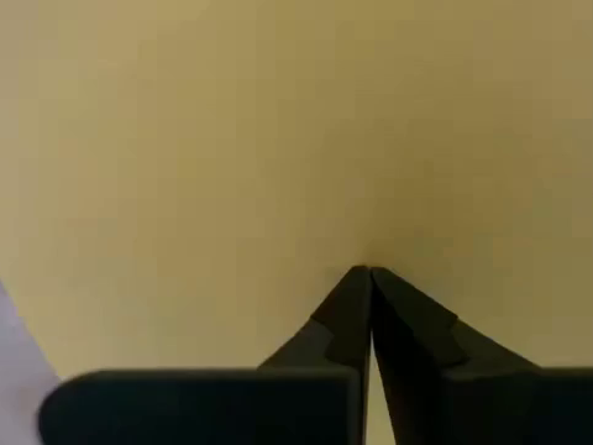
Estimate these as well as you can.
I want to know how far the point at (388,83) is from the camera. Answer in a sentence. The estimated depth of the point at (388,83) from the camera is 3.7 inches.
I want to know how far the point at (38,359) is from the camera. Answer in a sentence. The estimated depth of the point at (38,359) from the camera is 5.1 inches.
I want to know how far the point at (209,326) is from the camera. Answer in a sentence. The estimated depth of the point at (209,326) from the camera is 4.6 inches.
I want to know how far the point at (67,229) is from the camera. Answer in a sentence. The estimated depth of the point at (67,229) from the camera is 4.6 inches.
